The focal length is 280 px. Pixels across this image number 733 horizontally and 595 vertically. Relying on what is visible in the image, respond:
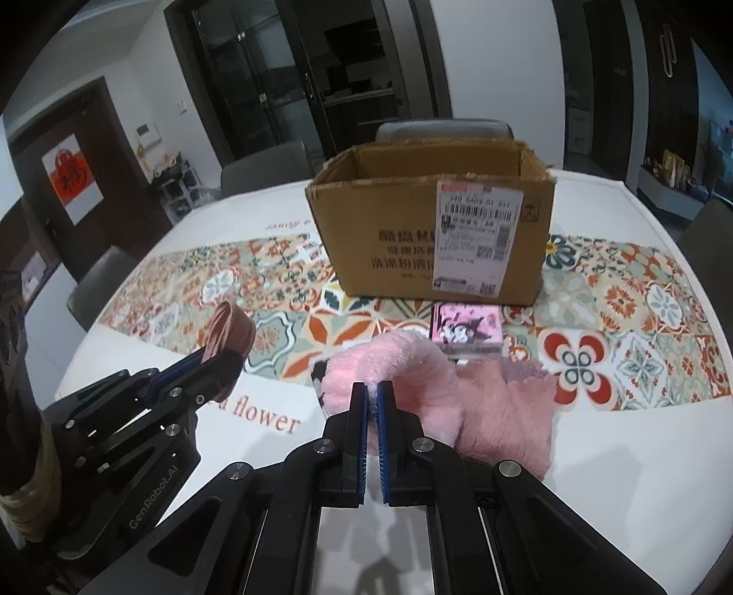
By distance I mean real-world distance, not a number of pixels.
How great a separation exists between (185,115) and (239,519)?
2.256 meters

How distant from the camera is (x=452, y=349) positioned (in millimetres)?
249

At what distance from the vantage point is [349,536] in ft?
0.573

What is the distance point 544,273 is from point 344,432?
0.333 metres

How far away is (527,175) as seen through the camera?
0.832 feet

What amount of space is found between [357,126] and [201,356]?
11.540 feet

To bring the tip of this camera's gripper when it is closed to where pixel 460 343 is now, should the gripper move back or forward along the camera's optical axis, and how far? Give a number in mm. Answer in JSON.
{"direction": "forward", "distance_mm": 113}

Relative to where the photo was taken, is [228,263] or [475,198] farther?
[228,263]

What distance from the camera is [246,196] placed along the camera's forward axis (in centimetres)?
77.1

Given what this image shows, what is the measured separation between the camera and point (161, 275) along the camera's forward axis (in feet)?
1.895

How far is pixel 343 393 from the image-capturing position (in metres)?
0.134

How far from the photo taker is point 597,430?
0.577 ft

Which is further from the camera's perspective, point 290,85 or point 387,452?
point 290,85

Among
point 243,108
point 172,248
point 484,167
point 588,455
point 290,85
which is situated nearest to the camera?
point 588,455

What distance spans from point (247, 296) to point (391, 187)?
0.291 metres

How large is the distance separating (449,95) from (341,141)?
2.421 metres

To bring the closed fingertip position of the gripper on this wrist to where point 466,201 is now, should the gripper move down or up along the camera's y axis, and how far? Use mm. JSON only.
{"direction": "up", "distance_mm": 130}

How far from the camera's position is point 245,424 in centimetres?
26.4

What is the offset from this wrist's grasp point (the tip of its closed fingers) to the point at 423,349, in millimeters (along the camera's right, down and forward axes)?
(26, -19, 12)

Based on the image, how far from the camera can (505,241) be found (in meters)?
0.227

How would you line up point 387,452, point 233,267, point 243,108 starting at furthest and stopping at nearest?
point 243,108 → point 233,267 → point 387,452

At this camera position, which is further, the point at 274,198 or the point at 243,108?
the point at 243,108

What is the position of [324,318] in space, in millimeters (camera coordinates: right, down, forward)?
(-56, 4, 340)

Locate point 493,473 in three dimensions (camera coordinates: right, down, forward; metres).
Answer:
(0.033, 0.043, 0.063)

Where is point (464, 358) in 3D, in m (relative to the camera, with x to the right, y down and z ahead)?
(0.088, 0.040, 0.252)

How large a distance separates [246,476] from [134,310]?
2.290 feet

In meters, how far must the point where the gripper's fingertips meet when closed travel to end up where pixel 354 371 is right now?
0.014
